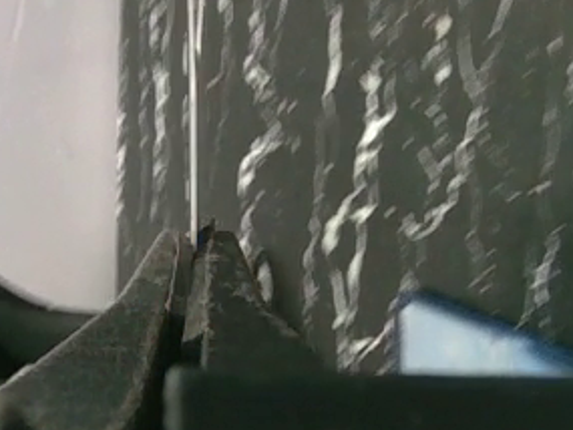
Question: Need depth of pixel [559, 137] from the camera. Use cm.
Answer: 36.3 centimeters.

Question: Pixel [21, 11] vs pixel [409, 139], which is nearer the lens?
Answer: Pixel [409, 139].

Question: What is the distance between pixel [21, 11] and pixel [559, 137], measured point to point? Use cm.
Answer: 56.9 centimeters.

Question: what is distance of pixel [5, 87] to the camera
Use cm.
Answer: 78.6 centimeters.

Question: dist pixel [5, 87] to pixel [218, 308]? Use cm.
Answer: 74.0 centimeters.

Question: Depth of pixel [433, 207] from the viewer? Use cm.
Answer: 43.3 centimeters.

